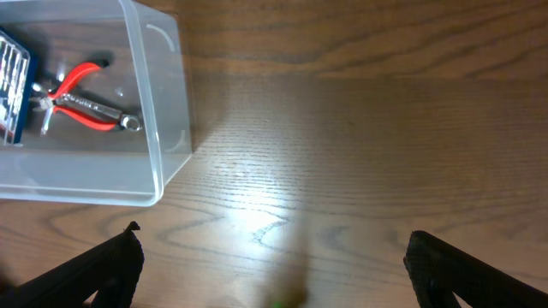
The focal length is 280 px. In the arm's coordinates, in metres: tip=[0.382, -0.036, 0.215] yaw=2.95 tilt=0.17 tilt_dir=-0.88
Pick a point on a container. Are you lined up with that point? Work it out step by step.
Container: pixel (80, 165)
Spot straight below the gripper: (299, 121)
Offset right in the image ≈ -0.273 m
Offset up in the image ≈ -0.063 m
Image right, in the arm's axes = (cos(yaw), sin(yaw)) = (cos(2.95), sin(2.95)) = (-0.982, 0.190)
Image up, in the arm's axes = (-sin(yaw), cos(yaw)) = (-0.190, -0.982)
Move = offset right * image right + offset up * image up = -0.273 * (-0.982, 0.190) + (-0.063) * (-0.190, -0.982) = (0.280, 0.010) m
Goal = tip + move = (0.382, -0.036) + (0.280, 0.010) = (0.662, -0.026) m
Distance to move = sqrt(0.280^2 + 0.010^2) = 0.280 m
Lined up (within 0.02 m)? 0.280 >= 0.02, so no
